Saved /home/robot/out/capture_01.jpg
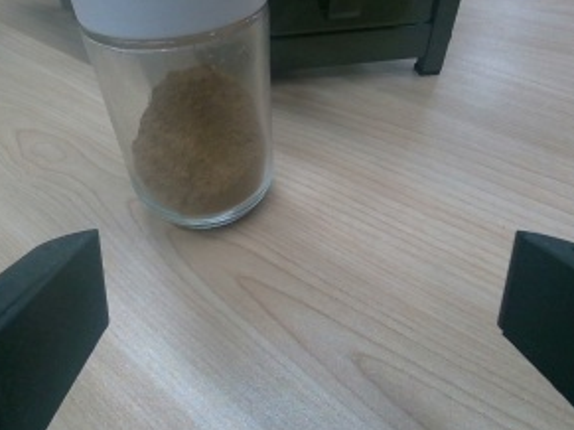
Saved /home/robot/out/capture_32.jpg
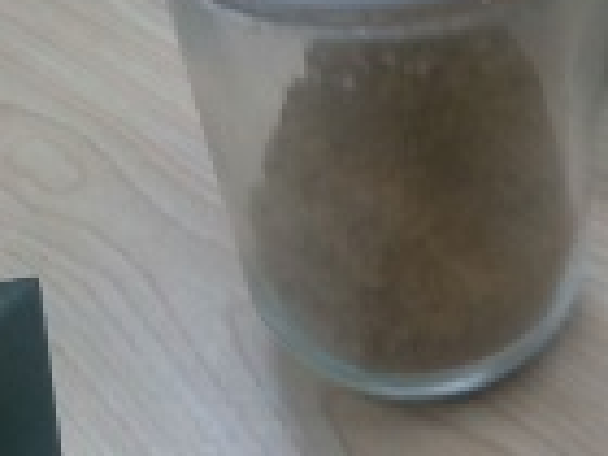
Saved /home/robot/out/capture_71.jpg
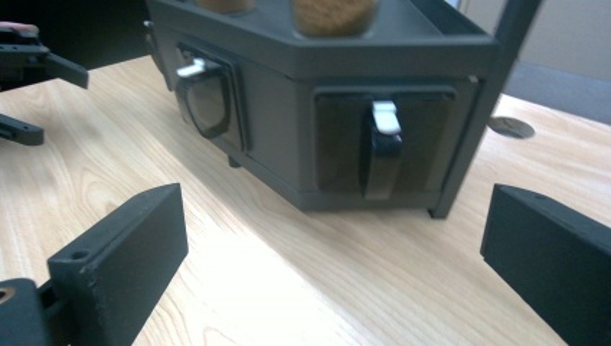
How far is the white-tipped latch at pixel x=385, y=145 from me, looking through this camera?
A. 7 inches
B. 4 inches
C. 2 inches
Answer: A
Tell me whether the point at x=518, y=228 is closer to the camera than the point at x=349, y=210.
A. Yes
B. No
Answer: A
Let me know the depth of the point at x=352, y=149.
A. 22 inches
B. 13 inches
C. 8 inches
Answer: C
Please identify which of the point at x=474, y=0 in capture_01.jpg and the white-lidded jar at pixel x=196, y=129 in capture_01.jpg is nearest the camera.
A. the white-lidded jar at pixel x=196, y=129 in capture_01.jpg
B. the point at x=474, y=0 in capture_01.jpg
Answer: A
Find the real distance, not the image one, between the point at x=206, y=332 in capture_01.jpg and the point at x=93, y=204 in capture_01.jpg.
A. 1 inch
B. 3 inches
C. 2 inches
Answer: B
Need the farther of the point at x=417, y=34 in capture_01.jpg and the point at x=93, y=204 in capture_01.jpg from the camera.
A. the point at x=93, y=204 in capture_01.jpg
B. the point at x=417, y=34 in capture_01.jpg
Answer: B
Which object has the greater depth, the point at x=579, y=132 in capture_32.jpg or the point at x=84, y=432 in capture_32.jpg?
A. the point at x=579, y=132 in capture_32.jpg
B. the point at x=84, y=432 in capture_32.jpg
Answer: B
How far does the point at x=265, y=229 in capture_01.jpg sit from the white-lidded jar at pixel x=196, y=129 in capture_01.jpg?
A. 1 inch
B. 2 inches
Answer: B
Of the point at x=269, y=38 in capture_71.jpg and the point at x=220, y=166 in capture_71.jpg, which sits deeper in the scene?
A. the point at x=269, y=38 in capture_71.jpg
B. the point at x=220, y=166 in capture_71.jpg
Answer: B
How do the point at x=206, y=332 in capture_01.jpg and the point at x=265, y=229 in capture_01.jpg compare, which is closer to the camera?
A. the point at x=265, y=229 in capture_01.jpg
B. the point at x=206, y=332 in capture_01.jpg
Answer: B
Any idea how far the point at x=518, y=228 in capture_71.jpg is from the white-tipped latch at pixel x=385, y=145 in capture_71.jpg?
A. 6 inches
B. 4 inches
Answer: B
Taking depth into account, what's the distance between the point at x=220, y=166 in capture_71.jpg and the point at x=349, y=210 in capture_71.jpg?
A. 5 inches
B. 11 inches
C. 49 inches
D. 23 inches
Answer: A
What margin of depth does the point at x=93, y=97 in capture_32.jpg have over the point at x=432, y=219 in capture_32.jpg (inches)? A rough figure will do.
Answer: 4 inches
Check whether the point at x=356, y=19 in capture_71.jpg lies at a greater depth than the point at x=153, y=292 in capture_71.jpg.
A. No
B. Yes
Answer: B
